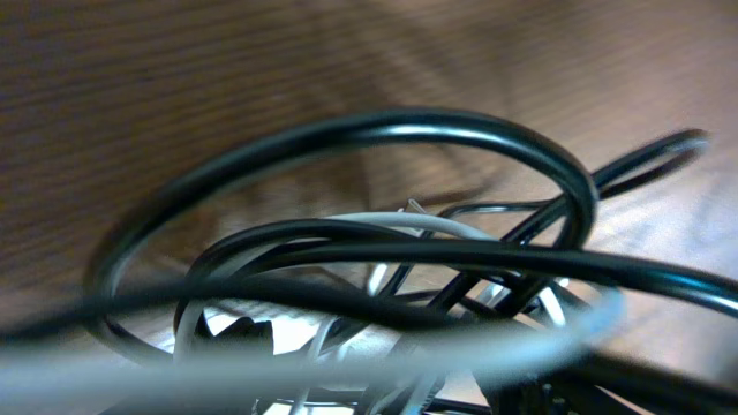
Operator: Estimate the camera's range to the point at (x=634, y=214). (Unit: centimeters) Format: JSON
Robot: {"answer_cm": 21.6}
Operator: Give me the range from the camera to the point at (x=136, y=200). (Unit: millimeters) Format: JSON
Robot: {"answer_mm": 111}
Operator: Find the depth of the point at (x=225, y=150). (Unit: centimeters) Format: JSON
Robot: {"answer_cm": 11.9}
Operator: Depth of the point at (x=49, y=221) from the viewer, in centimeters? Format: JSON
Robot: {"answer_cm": 10.3}
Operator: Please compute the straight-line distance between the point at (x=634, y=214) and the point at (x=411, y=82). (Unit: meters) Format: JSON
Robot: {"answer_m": 0.165}
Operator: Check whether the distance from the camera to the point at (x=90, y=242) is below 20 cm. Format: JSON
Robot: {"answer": true}
